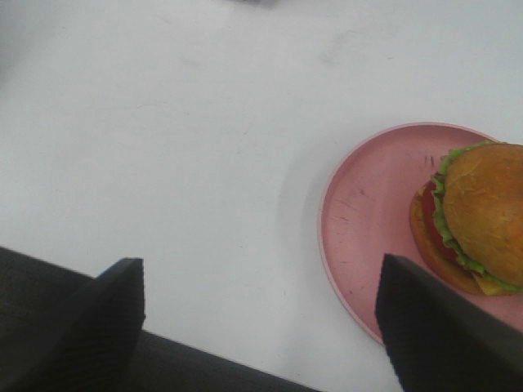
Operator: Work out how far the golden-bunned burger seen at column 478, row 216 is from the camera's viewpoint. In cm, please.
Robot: 27.2 cm.
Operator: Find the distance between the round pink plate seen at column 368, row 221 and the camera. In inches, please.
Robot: 13.7 in.
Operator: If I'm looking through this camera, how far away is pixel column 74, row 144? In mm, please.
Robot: 374 mm.
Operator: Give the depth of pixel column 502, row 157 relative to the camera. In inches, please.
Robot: 11.1 in.
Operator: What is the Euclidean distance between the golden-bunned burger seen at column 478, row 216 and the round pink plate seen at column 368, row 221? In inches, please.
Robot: 3.7 in.
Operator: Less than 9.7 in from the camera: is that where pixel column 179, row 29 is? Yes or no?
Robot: No.
